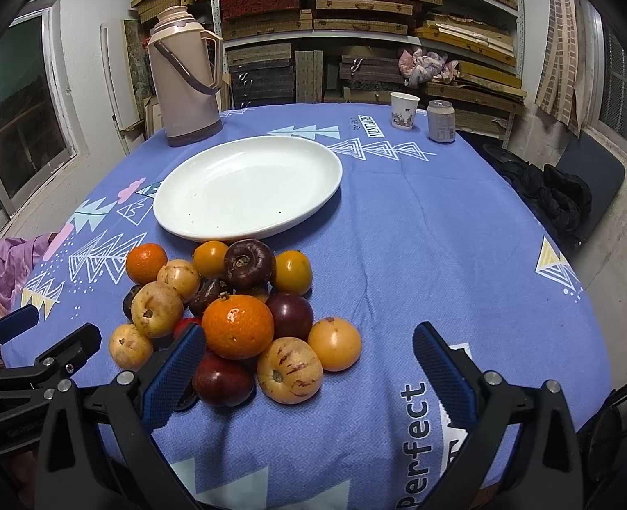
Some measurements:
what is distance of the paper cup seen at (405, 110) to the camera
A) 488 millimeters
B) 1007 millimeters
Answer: A) 488 millimeters
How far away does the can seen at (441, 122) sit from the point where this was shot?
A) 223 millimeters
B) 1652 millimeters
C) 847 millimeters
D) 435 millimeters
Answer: D) 435 millimeters
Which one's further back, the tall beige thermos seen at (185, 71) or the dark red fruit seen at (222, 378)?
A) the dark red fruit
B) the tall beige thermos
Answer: B) the tall beige thermos
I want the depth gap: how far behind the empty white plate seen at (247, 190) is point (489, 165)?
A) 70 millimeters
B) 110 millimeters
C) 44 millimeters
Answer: A) 70 millimeters
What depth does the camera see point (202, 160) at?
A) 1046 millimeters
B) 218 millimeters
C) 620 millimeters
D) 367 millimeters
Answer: D) 367 millimeters
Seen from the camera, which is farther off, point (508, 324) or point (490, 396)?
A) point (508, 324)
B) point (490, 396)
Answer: A) point (508, 324)
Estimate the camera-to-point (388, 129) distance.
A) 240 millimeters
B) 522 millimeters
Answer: B) 522 millimeters
